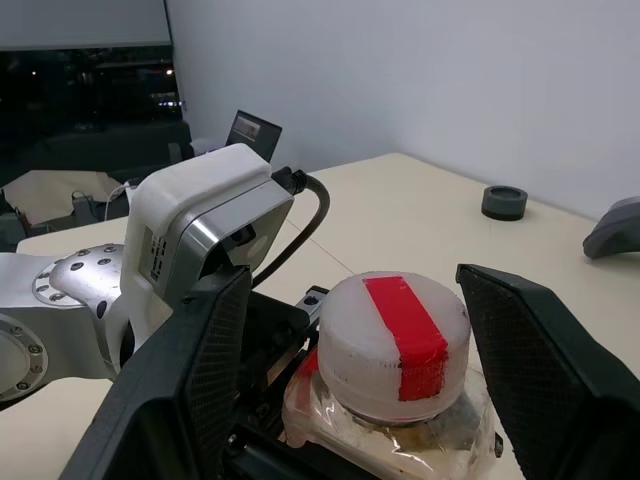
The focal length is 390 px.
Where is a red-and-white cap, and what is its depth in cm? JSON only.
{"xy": [394, 329], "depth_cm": 8.5}
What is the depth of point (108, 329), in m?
0.167
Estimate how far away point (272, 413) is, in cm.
12.8
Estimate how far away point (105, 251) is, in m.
0.199
